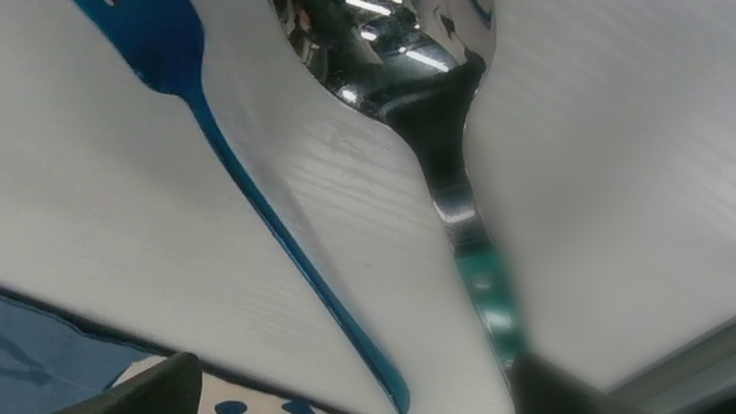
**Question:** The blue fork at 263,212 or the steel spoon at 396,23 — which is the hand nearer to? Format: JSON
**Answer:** {"result": "blue fork"}

